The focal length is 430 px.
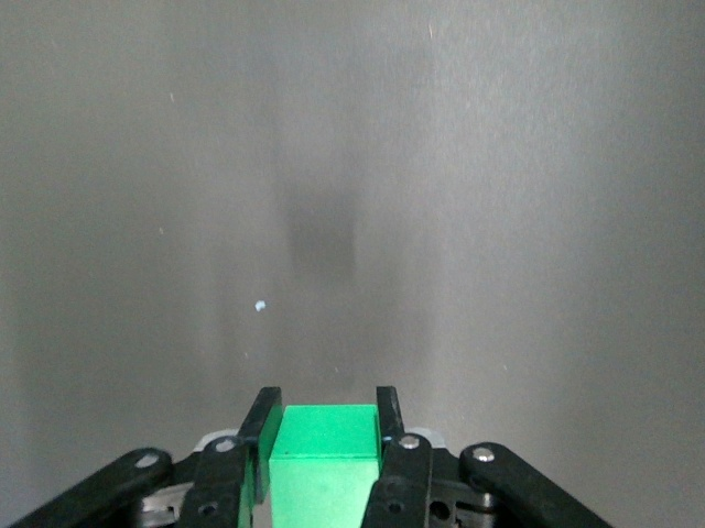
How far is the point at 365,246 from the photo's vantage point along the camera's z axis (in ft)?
0.79

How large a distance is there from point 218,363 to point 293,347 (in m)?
0.05

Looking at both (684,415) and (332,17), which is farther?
(684,415)

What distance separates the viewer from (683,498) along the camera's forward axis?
0.26 m

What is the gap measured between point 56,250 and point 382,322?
0.20 metres

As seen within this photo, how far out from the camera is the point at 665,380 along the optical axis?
0.24 m

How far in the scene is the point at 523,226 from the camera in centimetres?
23.3

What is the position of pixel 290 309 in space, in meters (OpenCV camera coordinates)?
(-0.039, 0.024, 0.253)

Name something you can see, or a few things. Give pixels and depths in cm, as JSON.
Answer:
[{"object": "green cube", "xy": [322, 458], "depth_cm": 12.6}]

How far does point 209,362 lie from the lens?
10.36 inches

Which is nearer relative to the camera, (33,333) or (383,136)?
(383,136)

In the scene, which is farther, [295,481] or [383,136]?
[383,136]

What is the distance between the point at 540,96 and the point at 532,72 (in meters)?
0.01

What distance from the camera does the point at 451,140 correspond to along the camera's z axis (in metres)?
0.23

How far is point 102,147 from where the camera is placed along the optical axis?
0.24 meters

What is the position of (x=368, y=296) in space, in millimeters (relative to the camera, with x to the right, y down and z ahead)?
(7, 16, 247)

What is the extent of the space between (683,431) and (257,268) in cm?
26.6

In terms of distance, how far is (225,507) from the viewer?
0.282 ft
